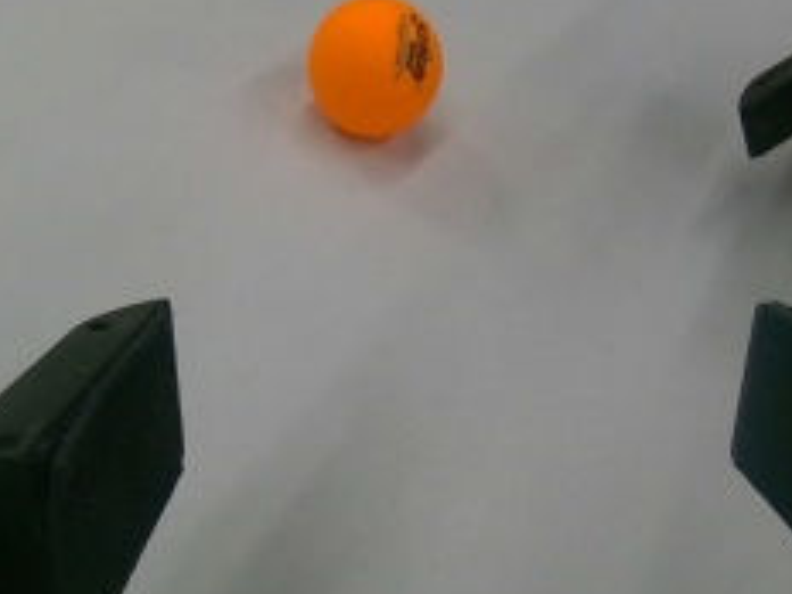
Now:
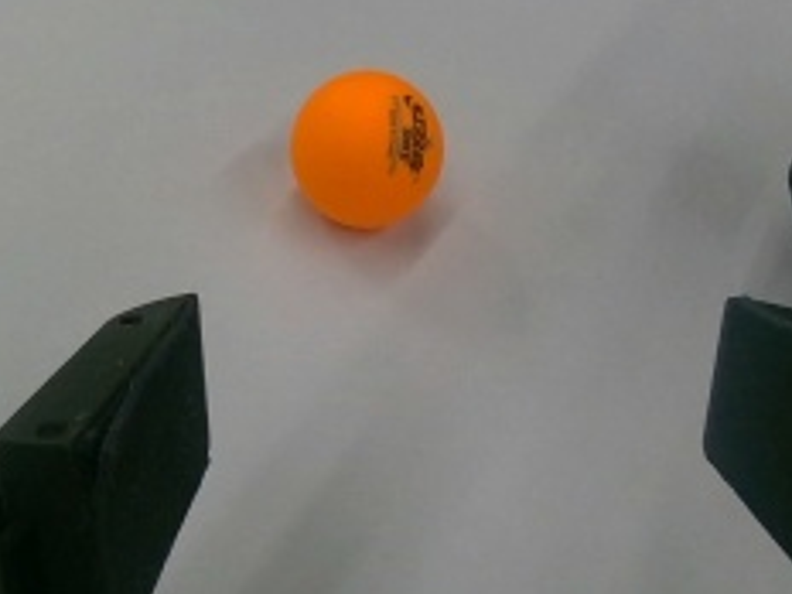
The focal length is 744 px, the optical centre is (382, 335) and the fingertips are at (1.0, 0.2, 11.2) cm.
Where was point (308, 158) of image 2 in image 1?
[324, 72]
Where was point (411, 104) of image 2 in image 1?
[416, 22]
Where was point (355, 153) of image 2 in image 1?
[365, 66]
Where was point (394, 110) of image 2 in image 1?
[401, 25]
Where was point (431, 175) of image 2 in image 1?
[432, 87]
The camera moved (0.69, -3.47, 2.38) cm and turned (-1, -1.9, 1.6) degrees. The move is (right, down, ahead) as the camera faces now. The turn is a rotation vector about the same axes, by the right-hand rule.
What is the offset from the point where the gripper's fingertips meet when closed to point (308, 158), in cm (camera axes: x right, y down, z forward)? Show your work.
In image 1: (324, 72)
Lens distortion: small
With the camera's turn undone = (324, 72) rotated by (1, 1.9, -1.6) degrees = (341, 59)
Shift in y = 59 − 158 = -99 px
Pixels from centre = 59 − 335 = -276 px
Depth = (focal length × move down − pixels from centre × move ahead) / shift = (744 × (-3.47) − (-276) × 2.38) / (-99) = (-2581.68 − (-656.88)) / (-99) = -1924.8 / (-99) = 19.4 cm
Right of the camera = (x − centre x) × depth / focal length = (308 − 382) × 19.4 / 744 = -1.9 cm
Down from the camera = (y − centre y) × depth / focal length = (158 − 335) × 19.4 / 744 = -4.6 cm
From the fingertips = (right, down, depth) − fingertips = (-1.9, -4.6, 19.4) − (1.0, 0.2, 11.2) = (-2.9, -4.8, 8.2) cm
Between the fingers? no
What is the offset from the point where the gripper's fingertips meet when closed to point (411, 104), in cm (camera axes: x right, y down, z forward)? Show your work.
In image 1: (416, 22)
Lens distortion: small
With the camera's turn undone = (416, 22) rotated by (1, 1.9, -1.6) degrees = (432, 5)
Shift in y = 5 − 104 = -99 px
Pixels from centre = 5 − 335 = -330 px
Depth = (focal length × move down − pixels from centre × move ahead) / shift = (744 × (-3.47) − (-330) × 2.38) / (-99) = (-2581.68 − (-785.4)) / (-99) = -1796.28 / (-99) = 18.1 cm
Right of the camera = (x − centre x) × depth / focal length = (411 − 382) × 18.1 / 744 = 0.7 cm
Down from the camera = (y − centre y) × depth / focal length = (104 − 335) × 18.1 / 744 = -5.6 cm
From the fingertips = (right, down, depth) − fingertips = (0.7, -5.6, 18.1) − (1.0, 0.2, 11.2) = (-0.3, -5.8, 6.9) cm
Between the fingers? no
